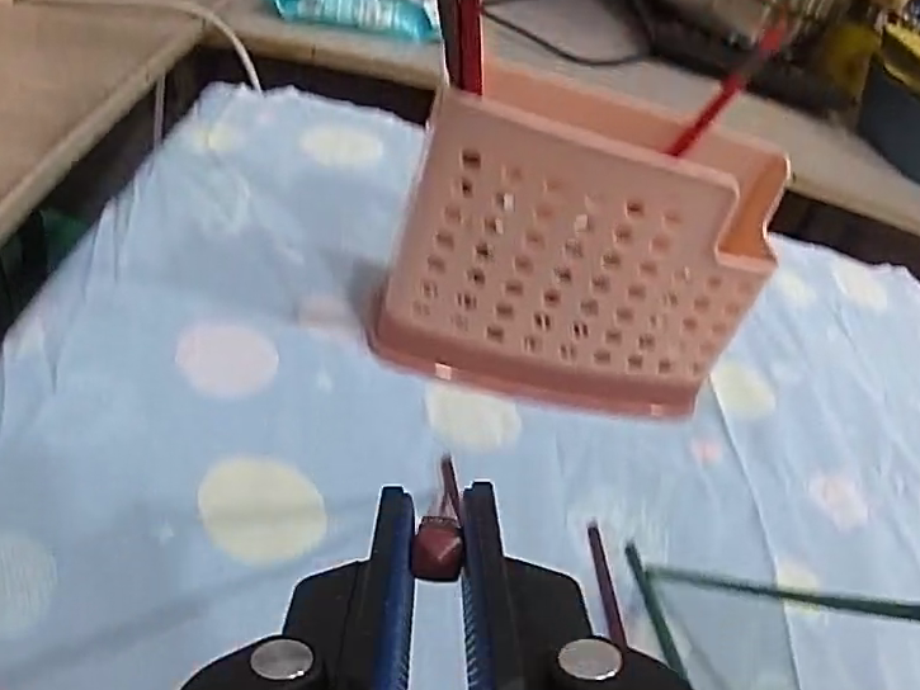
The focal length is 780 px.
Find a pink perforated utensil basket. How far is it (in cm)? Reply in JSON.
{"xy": [585, 268], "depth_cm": 35.5}
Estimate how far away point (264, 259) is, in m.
0.428
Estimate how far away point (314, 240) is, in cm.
45.4
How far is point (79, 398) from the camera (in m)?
0.322
